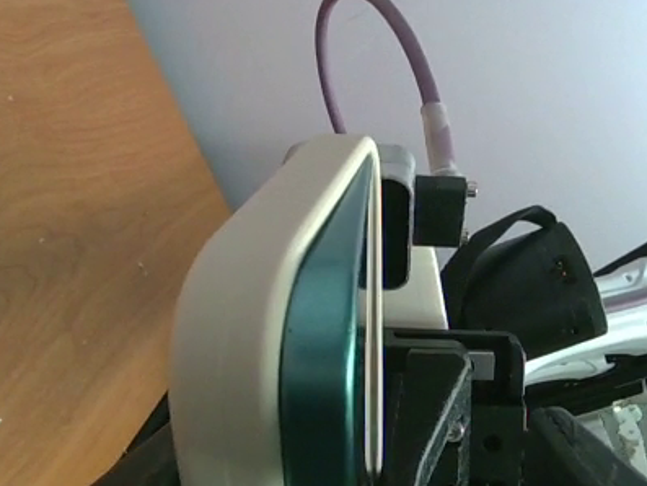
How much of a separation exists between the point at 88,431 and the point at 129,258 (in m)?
0.158

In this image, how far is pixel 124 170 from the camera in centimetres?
58.2

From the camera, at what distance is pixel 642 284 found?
43.4 cm

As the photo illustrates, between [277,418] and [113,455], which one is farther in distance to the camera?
[113,455]

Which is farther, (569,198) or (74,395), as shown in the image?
(569,198)

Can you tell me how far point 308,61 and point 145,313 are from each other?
0.356m

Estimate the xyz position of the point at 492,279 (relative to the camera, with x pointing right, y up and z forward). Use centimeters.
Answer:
(7.7, -1.6, 28.5)

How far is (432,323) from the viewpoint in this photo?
0.744 feet

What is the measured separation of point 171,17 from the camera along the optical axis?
73.9cm

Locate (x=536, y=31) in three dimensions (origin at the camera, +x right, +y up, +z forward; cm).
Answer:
(23.6, 23.3, 67.9)

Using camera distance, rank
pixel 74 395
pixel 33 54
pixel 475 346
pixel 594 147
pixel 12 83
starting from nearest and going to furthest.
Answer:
1. pixel 475 346
2. pixel 74 395
3. pixel 12 83
4. pixel 33 54
5. pixel 594 147

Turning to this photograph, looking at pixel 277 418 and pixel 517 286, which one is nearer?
pixel 277 418

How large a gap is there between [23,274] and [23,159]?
91mm

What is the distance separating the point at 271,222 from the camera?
0.082m

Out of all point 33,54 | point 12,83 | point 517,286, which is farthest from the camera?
point 33,54

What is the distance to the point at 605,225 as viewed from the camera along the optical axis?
0.742 m

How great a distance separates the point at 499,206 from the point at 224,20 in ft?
1.280

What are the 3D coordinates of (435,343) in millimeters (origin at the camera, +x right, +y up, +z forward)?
(37, -33, 211)

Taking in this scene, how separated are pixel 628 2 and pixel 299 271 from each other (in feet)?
2.341

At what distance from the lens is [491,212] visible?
760 mm

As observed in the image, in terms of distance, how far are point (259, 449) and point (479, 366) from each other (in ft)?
0.525

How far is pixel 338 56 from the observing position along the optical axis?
0.726m

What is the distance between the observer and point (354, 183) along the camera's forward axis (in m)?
0.102
